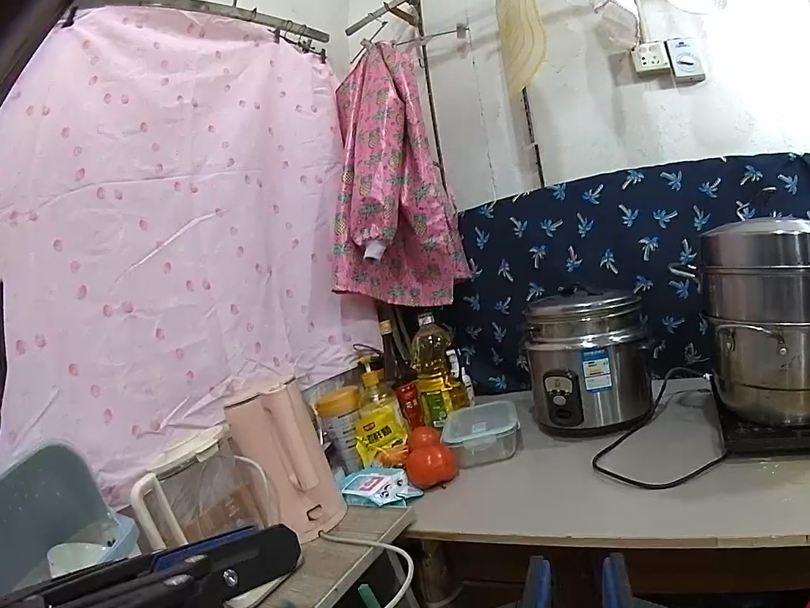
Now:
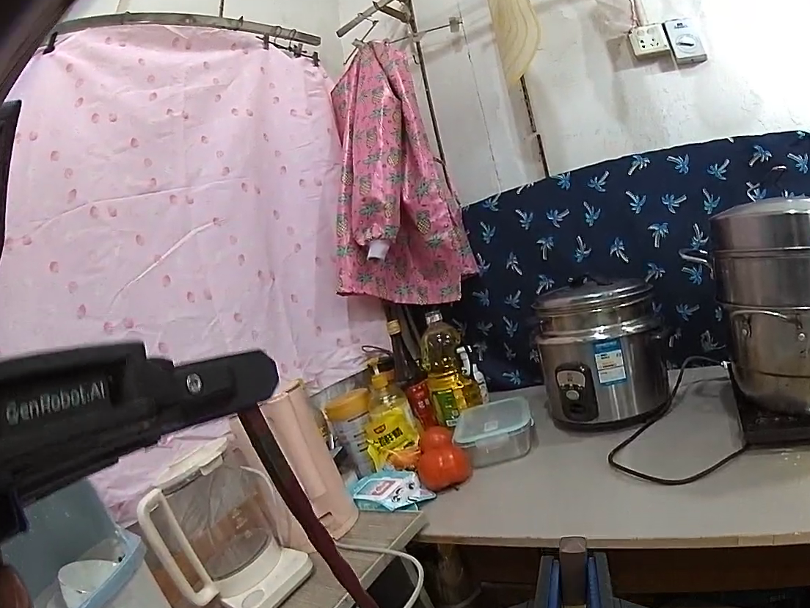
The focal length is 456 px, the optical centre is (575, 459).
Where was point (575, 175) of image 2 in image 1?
[570, 187]
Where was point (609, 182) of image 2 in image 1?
[603, 195]
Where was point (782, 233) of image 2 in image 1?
[768, 252]
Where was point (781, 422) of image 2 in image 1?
[761, 433]
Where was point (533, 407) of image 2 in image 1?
[519, 411]
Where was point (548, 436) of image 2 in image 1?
[533, 440]
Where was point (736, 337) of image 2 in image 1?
[720, 350]
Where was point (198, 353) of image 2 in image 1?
[195, 342]
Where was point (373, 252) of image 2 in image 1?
[369, 253]
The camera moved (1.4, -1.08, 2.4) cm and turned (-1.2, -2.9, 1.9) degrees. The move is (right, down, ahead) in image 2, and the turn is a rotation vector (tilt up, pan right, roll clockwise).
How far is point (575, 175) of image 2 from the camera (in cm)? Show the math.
In image 1: (570, 187)
Lens distortion: too large to triangulate
Depth by eye ~ 88.2 cm
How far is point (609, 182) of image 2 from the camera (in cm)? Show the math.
In image 1: (603, 195)
Lens distortion: too large to triangulate
Depth by eye ~ 87.1 cm
